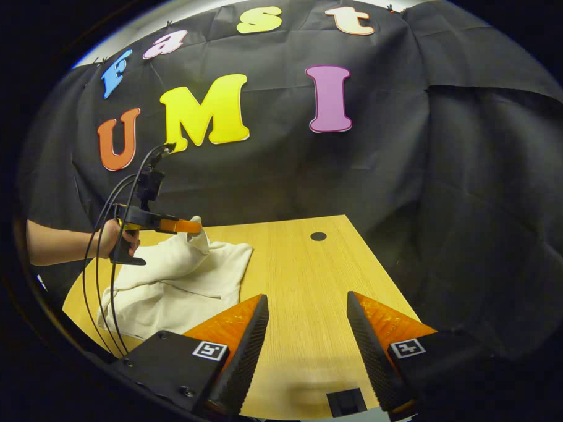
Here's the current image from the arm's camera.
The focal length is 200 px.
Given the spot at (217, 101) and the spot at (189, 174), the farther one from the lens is the spot at (189, 174).
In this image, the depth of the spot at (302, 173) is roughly 28.5 inches.
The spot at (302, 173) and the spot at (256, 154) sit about 7.5 inches from each other.
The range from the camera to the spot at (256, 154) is 27.0 inches.
